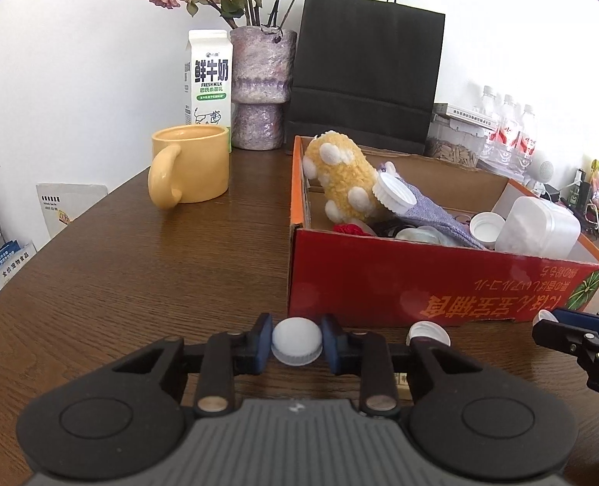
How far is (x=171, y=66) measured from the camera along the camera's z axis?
1.761 feet

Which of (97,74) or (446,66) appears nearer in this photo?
(446,66)

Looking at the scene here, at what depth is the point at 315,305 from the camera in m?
0.17

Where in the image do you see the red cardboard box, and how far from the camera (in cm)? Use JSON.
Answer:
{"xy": [434, 288], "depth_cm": 16.1}

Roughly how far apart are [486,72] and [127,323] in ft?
2.49

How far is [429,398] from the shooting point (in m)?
0.06

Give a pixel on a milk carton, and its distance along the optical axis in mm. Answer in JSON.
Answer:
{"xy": [208, 81], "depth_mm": 409}

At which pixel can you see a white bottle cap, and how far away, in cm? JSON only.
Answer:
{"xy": [297, 340], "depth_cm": 13.0}

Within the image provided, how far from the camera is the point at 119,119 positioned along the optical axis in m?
0.61

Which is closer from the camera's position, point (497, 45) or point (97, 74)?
point (497, 45)

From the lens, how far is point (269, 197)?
0.34 m

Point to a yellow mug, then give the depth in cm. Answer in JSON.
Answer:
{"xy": [189, 170], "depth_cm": 29.0}

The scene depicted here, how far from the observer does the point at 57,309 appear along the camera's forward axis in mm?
157

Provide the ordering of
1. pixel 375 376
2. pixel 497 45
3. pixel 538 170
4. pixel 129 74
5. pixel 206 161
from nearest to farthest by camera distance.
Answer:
1. pixel 375 376
2. pixel 206 161
3. pixel 497 45
4. pixel 538 170
5. pixel 129 74

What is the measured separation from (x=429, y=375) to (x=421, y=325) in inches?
4.58

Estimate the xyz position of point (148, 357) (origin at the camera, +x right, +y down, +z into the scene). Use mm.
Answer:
(-50, 37, 80)

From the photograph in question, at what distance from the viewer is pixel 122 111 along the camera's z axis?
1.969ft

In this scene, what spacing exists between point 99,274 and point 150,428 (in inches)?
8.04

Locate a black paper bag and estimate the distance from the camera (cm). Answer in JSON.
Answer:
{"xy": [365, 70], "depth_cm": 42.8}

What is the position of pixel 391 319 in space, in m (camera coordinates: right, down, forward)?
(0.060, 0.050, 0.177)

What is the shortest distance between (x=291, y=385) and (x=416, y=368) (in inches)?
3.22

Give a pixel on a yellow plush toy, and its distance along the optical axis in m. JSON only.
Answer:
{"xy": [344, 177], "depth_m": 0.260}

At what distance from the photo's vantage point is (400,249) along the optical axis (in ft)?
0.47
